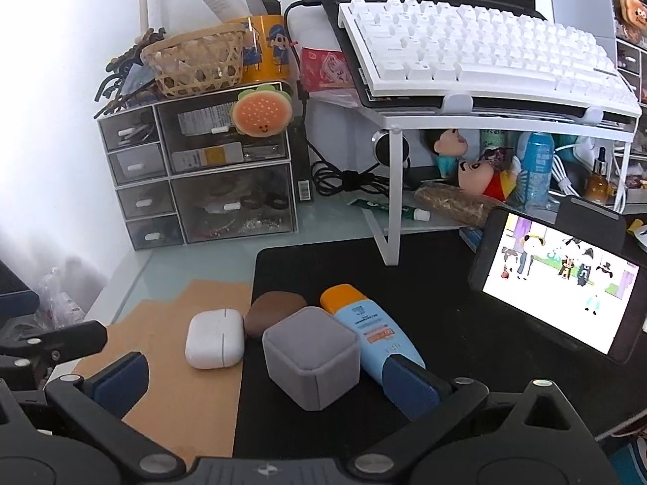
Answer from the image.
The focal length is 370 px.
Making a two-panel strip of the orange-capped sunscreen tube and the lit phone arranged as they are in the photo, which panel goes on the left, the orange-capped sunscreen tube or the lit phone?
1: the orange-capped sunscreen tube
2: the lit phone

1: the orange-capped sunscreen tube

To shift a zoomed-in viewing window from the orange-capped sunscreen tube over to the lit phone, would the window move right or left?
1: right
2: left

1: right

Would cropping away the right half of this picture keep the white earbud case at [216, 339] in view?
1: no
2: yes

2: yes

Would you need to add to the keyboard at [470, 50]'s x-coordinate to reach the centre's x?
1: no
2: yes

1: no

